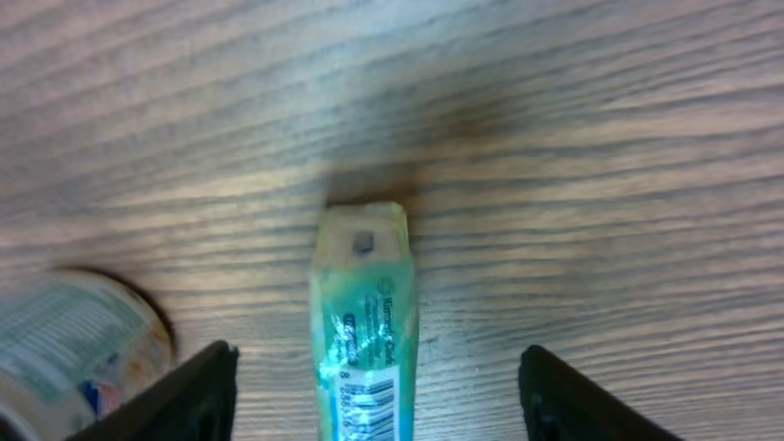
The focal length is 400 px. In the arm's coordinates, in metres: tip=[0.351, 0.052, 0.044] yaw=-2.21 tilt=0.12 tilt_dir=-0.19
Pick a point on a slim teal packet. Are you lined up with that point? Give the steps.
Slim teal packet: at (364, 306)
Going straight down, the gripper lands at: (387, 364)
Offset right in the image: about -0.006 m
Offset up in the image: about 0.017 m
Image right, in the arm's axes = (cos(yaw), sin(yaw)) = (cos(-2.21), sin(-2.21)) = (-0.597, -0.803)
Image up, in the arm's axes = (-sin(yaw), cos(yaw)) = (0.803, -0.597)
Move = offset right * image right + offset up * image up = -0.006 * (-0.597, -0.803) + 0.017 * (0.803, -0.597) = (0.017, -0.005) m
Target = tip + move = (0.351, 0.052) + (0.017, -0.005) = (0.368, 0.047) m
Length of the move = sqrt(0.017^2 + (-0.005)^2) = 0.018 m
Lined up (within 0.02 m)? 0.018 < 0.02, so yes
